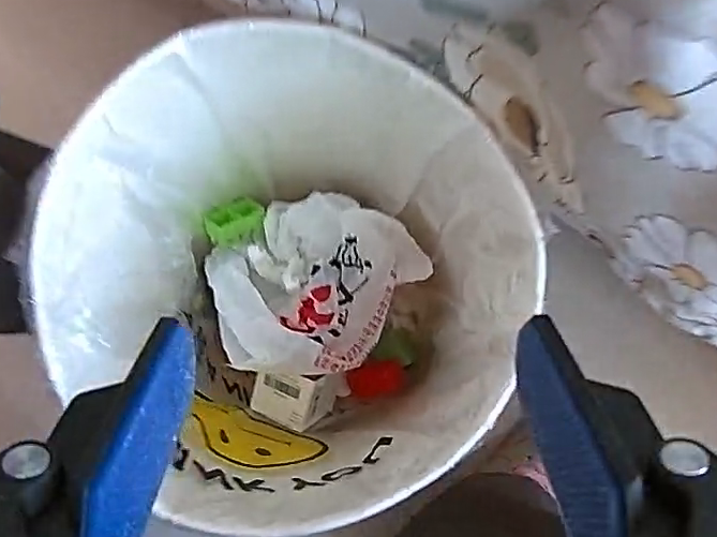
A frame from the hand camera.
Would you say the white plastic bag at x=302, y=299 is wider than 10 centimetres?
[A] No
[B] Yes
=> B
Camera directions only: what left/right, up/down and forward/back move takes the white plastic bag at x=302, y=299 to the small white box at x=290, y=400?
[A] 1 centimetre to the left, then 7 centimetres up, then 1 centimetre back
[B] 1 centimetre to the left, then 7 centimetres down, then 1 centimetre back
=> B
